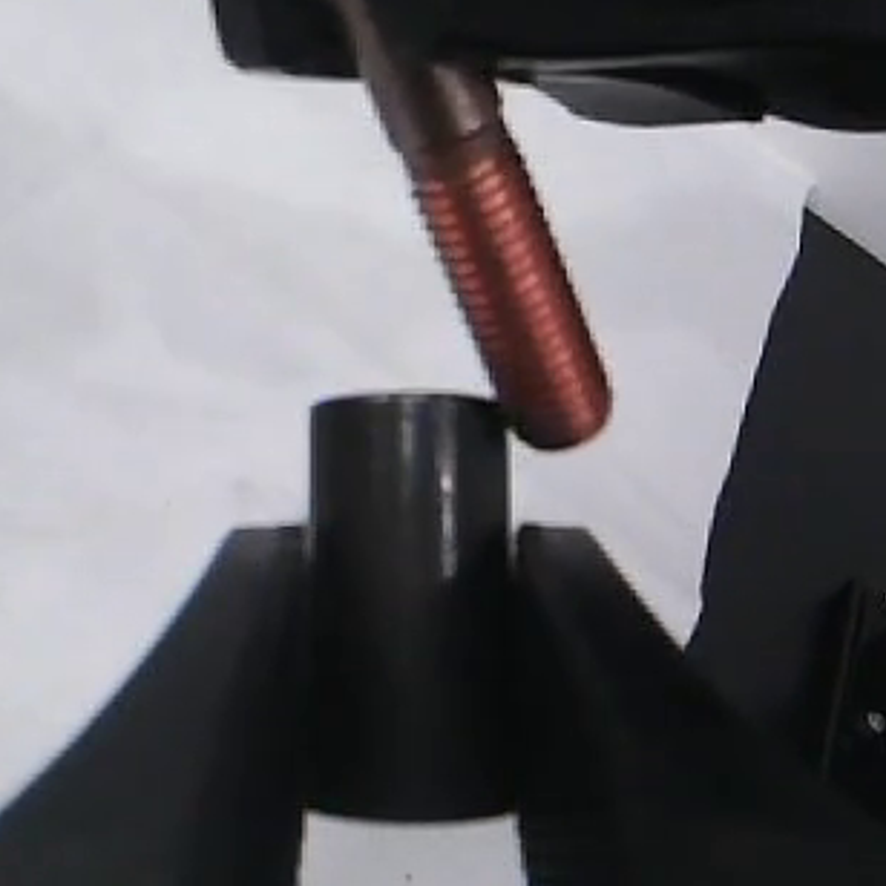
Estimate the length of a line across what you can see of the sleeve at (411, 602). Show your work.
Actual size ~ 3.1 cm
Endpoints: (411, 395), (411, 821)
Size in pixels = 821 - 395 = 426 px
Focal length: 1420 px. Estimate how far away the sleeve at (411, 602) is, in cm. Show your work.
Distance from the camera = focal length * actual size / size in pixels = 1420 * 3.1 / 426 = 10.3 cm
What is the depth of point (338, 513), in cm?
11.0
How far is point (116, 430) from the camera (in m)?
0.472
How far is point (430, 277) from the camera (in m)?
0.603
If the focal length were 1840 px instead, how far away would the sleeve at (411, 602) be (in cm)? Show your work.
Distance from the camera = focal length * actual size / size in pixels = 1840 * 3.1 / 426 = 13.4 cm
